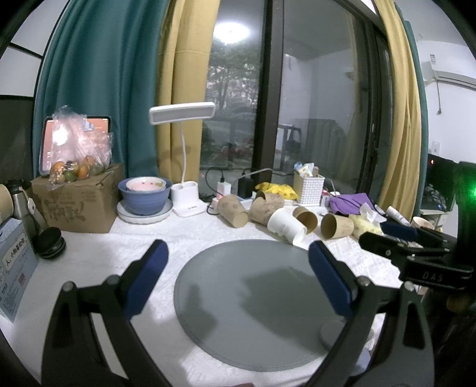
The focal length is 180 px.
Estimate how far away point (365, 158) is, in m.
1.013
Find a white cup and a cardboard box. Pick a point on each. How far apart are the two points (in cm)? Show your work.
White cup: pixel (281, 223), depth ≈ 43.3 cm
Cardboard box: pixel (81, 206), depth ≈ 31.5 cm
Difference in the image plane ≈ 47.7 cm
Depth difference = 43.3 − 31.5 = 11.8 cm
Straight-line distance = √(difference in the image plane² + depth difference²) = √(47.7² + 11.8²) = 49.1 cm
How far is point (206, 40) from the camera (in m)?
0.402
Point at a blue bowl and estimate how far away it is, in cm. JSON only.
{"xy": [139, 203], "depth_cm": 43.3}
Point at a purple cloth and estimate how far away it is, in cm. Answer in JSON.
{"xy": [347, 204], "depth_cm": 61.0}
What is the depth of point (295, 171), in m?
0.694
